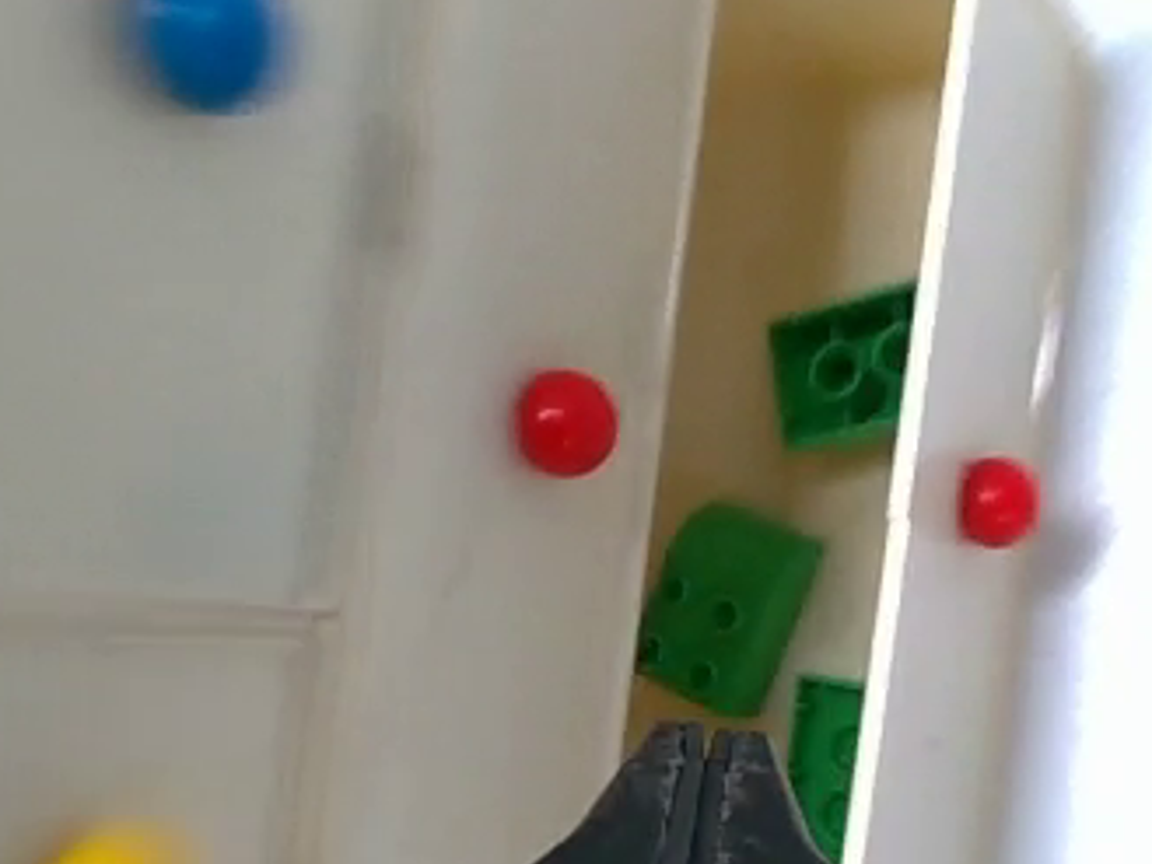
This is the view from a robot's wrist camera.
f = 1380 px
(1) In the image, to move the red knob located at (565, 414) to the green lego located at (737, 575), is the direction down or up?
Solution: Down
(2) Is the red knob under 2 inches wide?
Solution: Yes
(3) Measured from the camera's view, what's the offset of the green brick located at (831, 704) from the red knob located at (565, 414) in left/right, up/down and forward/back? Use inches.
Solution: Right by 2.0 inches; down by 2.2 inches; forward by 3.5 inches
